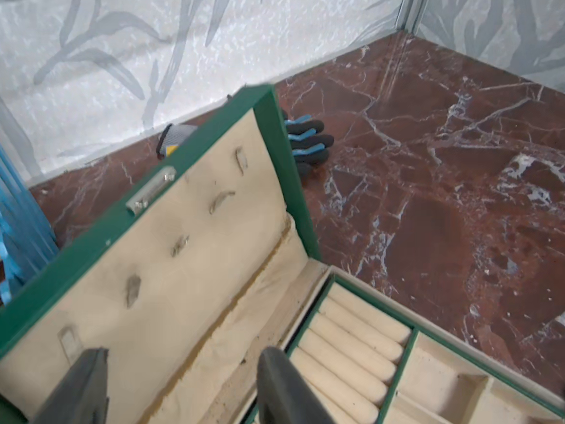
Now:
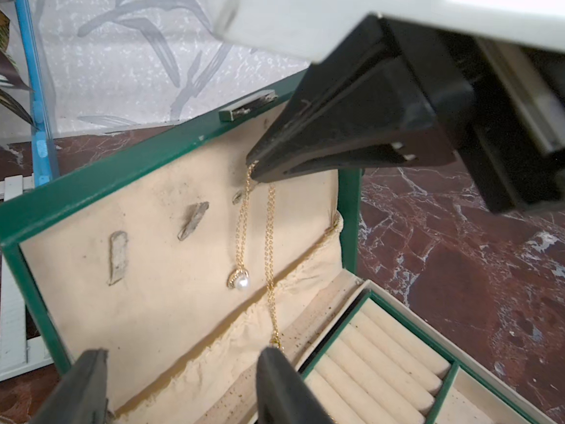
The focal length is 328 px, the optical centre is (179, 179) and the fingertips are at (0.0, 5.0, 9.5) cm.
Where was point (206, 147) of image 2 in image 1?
[125, 235]
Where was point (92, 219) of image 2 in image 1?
[39, 329]
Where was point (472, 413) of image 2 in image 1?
[437, 369]
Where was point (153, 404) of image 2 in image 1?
out of view
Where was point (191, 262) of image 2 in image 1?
[144, 319]
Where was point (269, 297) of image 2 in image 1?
[233, 315]
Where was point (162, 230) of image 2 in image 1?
[107, 308]
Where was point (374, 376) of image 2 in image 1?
[341, 358]
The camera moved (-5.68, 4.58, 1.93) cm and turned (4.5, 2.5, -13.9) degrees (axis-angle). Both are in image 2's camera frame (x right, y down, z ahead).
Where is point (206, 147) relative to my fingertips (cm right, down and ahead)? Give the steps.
Same point in image 1: (125, 235)
Lens distortion: small
With the camera's turn undone = (125, 235) rotated by (-4.5, -2.5, 13.9) degrees = (94, 245)
Shift in x = 94 - 206 = -112 px
Pixels from centre = 94 - 179 = -85 px
Depth = (focal length * move right - pixels from centre * move ahead) / shift = (328 * (-5.68) - (-85) * 1.93) / (-112) = (-1863.04 - (-164.05)) / (-112) = -1698.99 / (-112) = 15.2 cm
Right of the camera = (x - centre x) * depth / focal length = (206 - 179) * 15.2 / 328 = 1.3 cm
Down from the camera = (y - centre y) * depth / focal length = (147 - 179) * 15.2 / 328 = -1.5 cm
Offset = (right, down, depth) - fingertips = (1.3, -1.5, 15.2) - (0.0, 5.0, 9.5) = (1.3, -6.5, 5.7) cm
Between the fingers? no
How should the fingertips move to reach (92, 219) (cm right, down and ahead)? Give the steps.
Same point in image 1: (39, 329)
Lens distortion: small
With the camera's turn undone = (39, 329) rotated by (-4.5, -2.5, 13.9) degrees = (-21, 322)
Shift in x = -21 - 92 = -113 px
Pixels from centre = -21 - 179 = -200 px
Depth = (focal length * move right - pixels from centre * move ahead) / shift = (328 * (-5.68) - (-200) * 1.93) / (-113) = (-1863.04 - (-386)) / (-113) = -1477.04 / (-113) = 13.1 cm
Right of the camera = (x - centre x) * depth / focal length = (92 - 179) * 13.1 / 328 = -3.5 cm
Down from the camera = (y - centre y) * depth / focal length = (219 - 179) * 13.1 / 328 = 1.6 cm
Offset = (right, down, depth) - fingertips = (-3.5, 1.6, 13.1) - (0.0, 5.0, 9.5) = (-3.5, -3.4, 3.6) cm
Between the fingers? no
